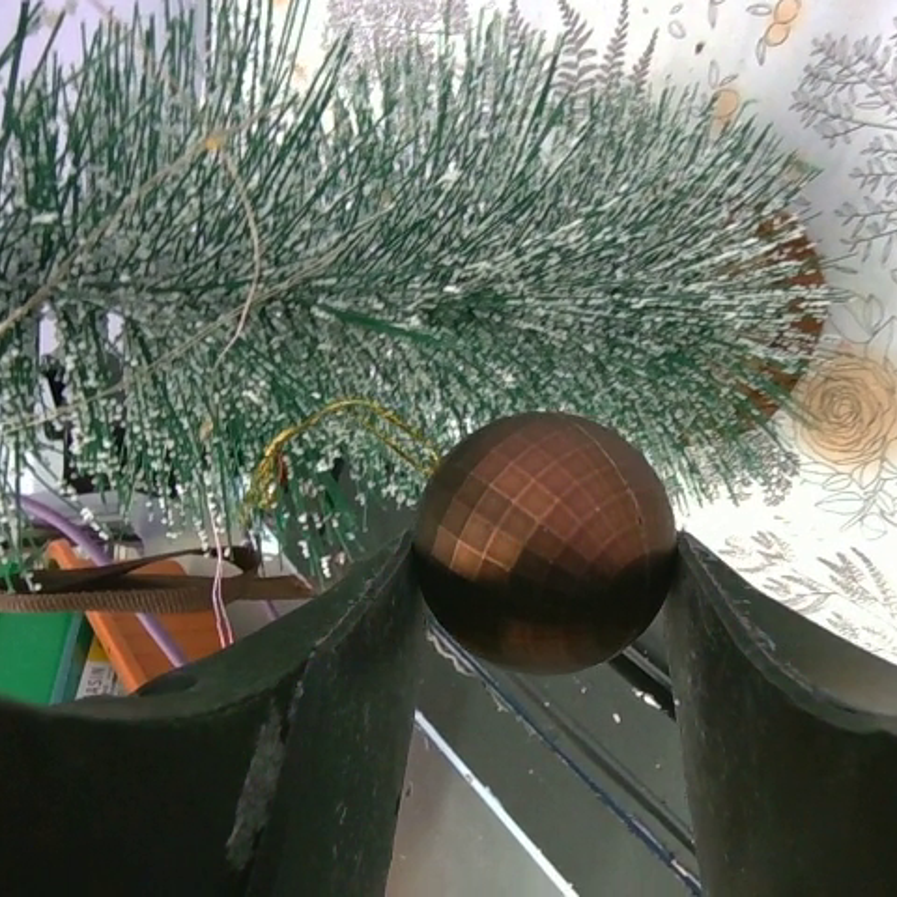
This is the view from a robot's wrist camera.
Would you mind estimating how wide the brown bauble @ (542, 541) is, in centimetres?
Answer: 4.6
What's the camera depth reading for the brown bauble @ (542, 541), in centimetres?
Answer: 11.7
